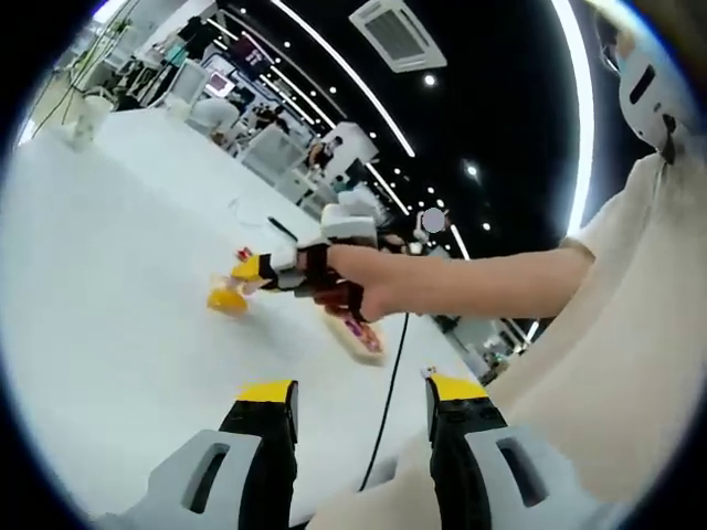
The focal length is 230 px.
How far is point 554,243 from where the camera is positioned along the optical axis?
9.723 feet

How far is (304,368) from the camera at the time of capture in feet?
1.038

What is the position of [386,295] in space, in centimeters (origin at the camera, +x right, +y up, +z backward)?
(2.8, -2.5, -23.1)

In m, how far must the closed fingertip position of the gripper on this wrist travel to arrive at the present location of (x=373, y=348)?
0.420

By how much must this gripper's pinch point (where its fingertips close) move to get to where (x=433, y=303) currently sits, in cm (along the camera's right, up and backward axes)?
(7.6, 1.9, -9.6)

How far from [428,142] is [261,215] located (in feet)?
13.365

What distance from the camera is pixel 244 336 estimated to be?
27.1 centimetres

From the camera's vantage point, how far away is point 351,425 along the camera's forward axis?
11.24 inches

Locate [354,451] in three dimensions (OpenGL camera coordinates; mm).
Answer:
(-5, -239, -244)

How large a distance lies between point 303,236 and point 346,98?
520.9cm

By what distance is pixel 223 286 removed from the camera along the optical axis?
0.283 meters

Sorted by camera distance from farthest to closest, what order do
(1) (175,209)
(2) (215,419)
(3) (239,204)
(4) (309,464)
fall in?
(3) (239,204)
(1) (175,209)
(4) (309,464)
(2) (215,419)

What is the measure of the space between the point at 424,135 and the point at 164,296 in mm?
4422

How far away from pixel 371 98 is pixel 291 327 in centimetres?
414.5

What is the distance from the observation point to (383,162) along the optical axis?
16.460 feet

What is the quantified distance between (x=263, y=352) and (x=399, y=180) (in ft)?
17.637

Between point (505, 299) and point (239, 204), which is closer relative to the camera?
point (505, 299)

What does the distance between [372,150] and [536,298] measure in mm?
5549

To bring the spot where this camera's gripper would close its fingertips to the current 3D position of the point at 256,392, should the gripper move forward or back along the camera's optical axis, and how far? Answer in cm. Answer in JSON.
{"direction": "back", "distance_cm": 3.6}

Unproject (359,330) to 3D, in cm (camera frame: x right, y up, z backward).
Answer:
(0.3, -13.9, -53.3)

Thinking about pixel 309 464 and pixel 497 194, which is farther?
pixel 497 194

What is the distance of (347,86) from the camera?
388.4cm

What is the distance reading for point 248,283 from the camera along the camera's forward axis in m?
0.287

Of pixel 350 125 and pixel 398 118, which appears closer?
pixel 398 118

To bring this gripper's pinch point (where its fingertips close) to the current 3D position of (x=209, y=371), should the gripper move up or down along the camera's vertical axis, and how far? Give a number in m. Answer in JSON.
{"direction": "down", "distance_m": 0.052}

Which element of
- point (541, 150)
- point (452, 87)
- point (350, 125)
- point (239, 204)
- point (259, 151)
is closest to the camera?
point (239, 204)

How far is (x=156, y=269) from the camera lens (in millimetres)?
208
